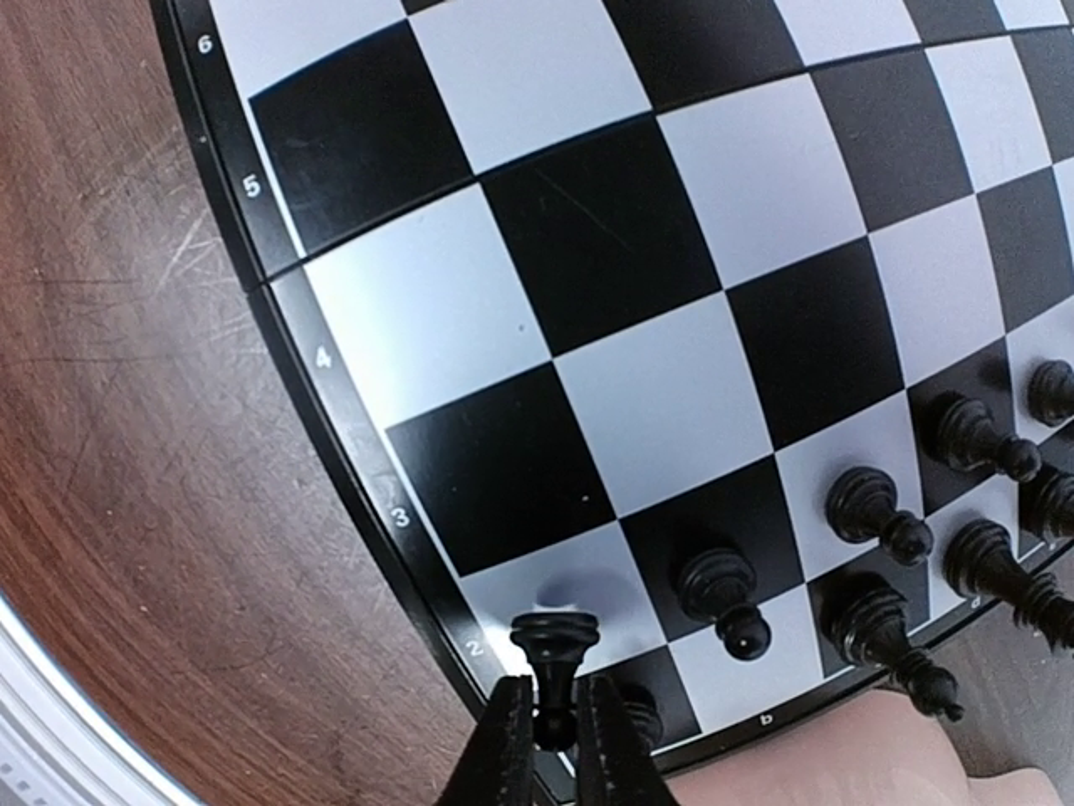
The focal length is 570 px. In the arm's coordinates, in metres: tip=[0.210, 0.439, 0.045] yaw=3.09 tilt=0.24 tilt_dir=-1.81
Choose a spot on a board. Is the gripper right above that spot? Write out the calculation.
Board: at (606, 272)
Where the gripper would land: (551, 655)
Offset right in the image: about 0.010 m
Offset up in the image: about 0.075 m
Image right, in the arm's axes = (cos(yaw), sin(yaw)) = (cos(3.09), sin(3.09)) = (-0.999, 0.052)
Image up, in the arm's axes = (-sin(yaw), cos(yaw)) = (-0.052, -0.999)
Move = offset right * image right + offset up * image up = 0.010 * (-0.999, 0.052) + 0.075 * (-0.052, -0.999) = (-0.014, -0.074) m
Target = tip + move = (0.210, 0.439) + (-0.014, -0.074) = (0.196, 0.365) m
Length of the move = sqrt((-0.014)^2 + (-0.074)^2) = 0.075 m
Lined up (within 0.02 m)? 0.075 >= 0.02, so no
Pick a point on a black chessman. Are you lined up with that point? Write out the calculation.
Black chessman: at (863, 496)
Where the gripper would land: (551, 655)
Offset right in the image: about 0.059 m
Offset up in the image: about 0.034 m
Image right, in the arm's axes = (cos(yaw), sin(yaw)) = (cos(3.09), sin(3.09)) = (-0.999, 0.052)
Image up, in the arm's axes = (-sin(yaw), cos(yaw)) = (-0.052, -0.999)
Move = offset right * image right + offset up * image up = 0.059 * (-0.999, 0.052) + 0.034 * (-0.052, -0.999) = (-0.061, -0.031) m
Target = tip + move = (0.210, 0.439) + (-0.061, -0.031) = (0.149, 0.408) m
Length of the move = sqrt((-0.061)^2 + (-0.031)^2) = 0.068 m
Lined up (within 0.02 m)? 0.068 >= 0.02, so no
